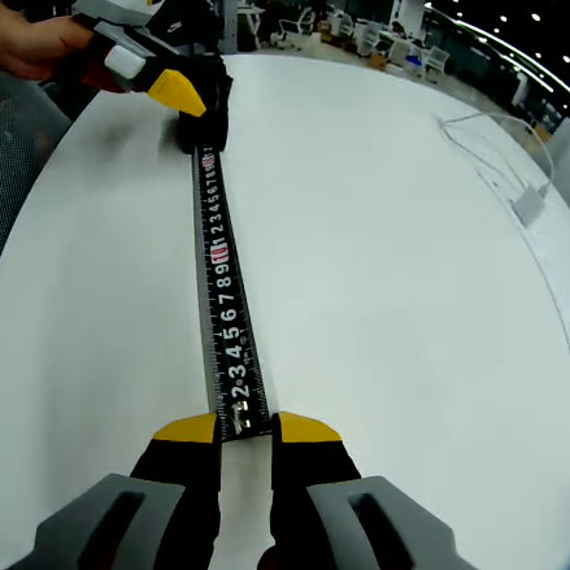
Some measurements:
Estimate depth: the tape measure located at column 234, row 369. That's 0.128 m.
How much is the width of the tape measure located at column 234, row 369? About 0.026 m across.
